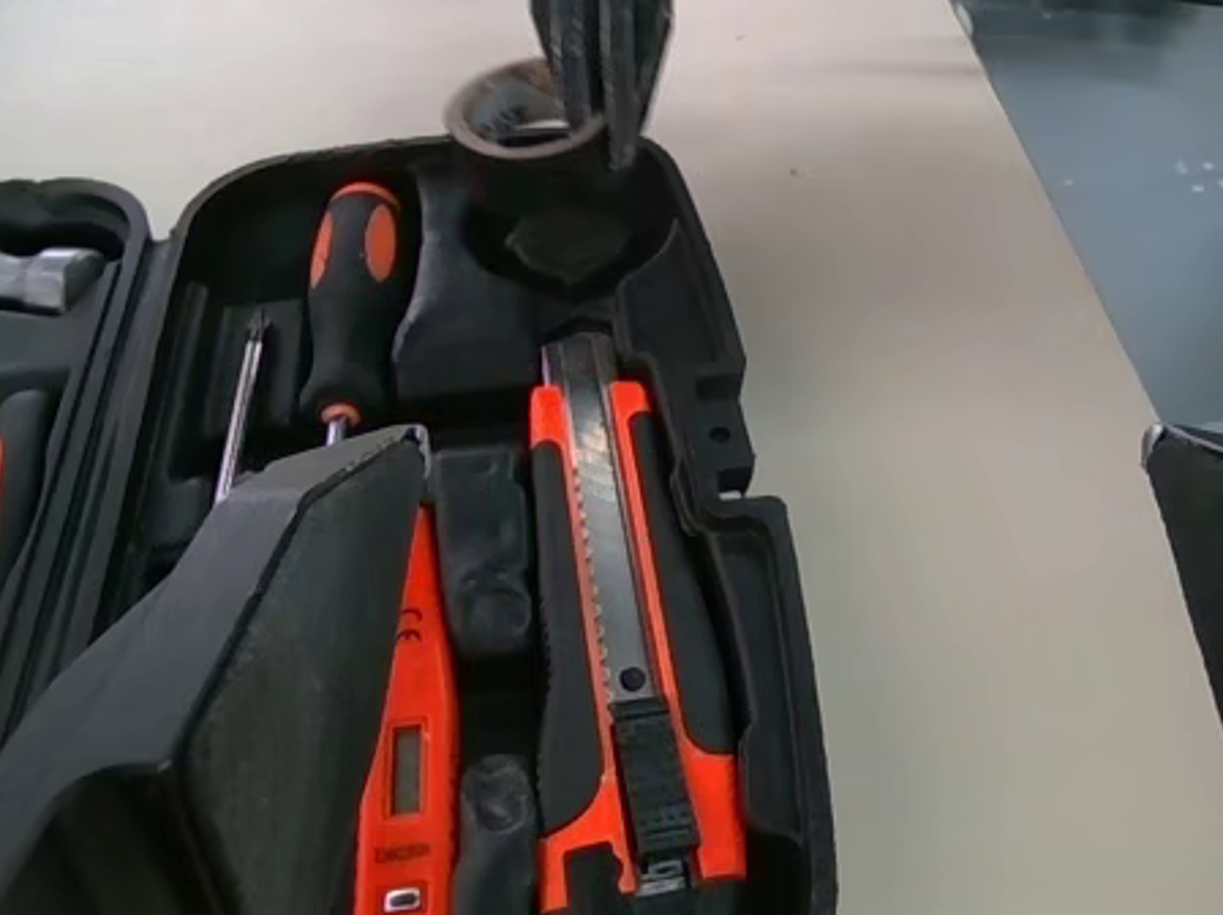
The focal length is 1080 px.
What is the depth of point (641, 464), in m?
0.242
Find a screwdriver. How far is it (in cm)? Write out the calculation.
Location: (360, 276)
Endpoints: (309, 311), (399, 317)
Apparent span = sqrt((399 - 309)**2 + (317 - 311)**2) = 90 px
Actual span ~ 2.3 cm
Distance from the camera = focal length * actual span / apparent span = 1080 * 2.3 / 90 = 27.6 cm
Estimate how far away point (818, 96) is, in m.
0.376
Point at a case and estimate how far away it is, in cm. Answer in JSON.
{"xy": [123, 875], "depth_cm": 5.9}
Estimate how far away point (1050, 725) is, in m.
0.225
